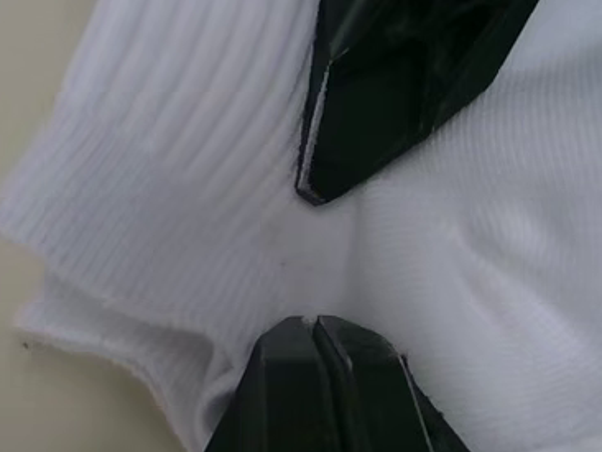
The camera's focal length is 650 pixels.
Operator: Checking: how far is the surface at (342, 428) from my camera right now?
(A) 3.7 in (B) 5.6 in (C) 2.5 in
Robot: (C) 2.5 in
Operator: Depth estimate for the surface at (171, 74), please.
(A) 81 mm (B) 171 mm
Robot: (A) 81 mm
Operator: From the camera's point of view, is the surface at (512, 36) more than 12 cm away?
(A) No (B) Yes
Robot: (A) No
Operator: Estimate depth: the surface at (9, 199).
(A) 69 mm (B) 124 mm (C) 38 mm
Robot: (A) 69 mm
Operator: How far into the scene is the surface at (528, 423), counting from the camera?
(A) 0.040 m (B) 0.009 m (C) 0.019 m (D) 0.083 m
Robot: (D) 0.083 m
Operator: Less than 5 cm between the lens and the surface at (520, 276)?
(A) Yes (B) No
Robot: (B) No
